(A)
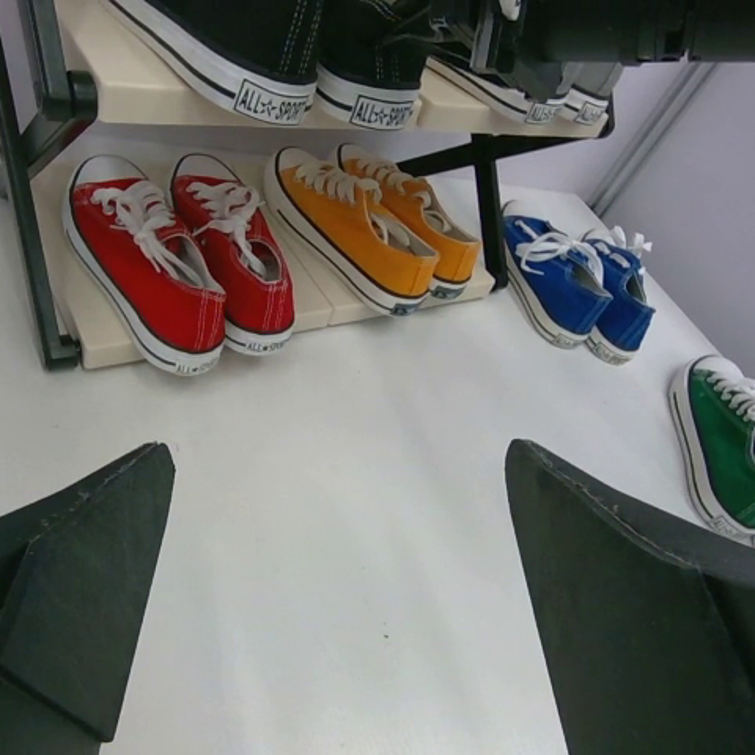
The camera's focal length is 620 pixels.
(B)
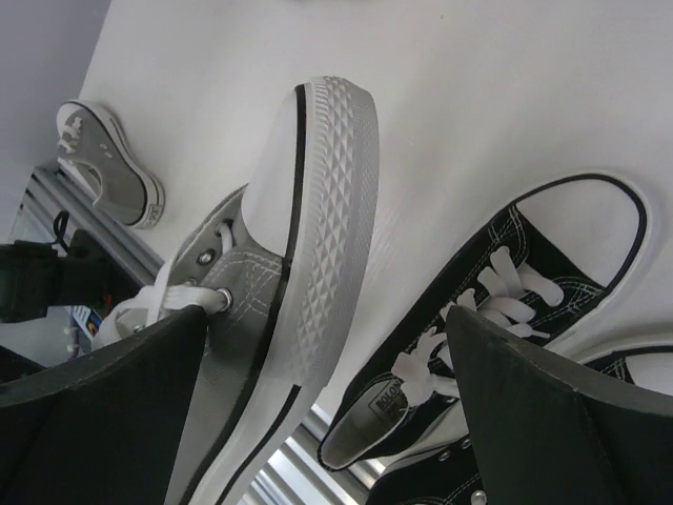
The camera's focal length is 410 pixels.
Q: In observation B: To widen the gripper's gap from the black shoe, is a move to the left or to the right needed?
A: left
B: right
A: A: left
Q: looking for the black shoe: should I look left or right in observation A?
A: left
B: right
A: A: left
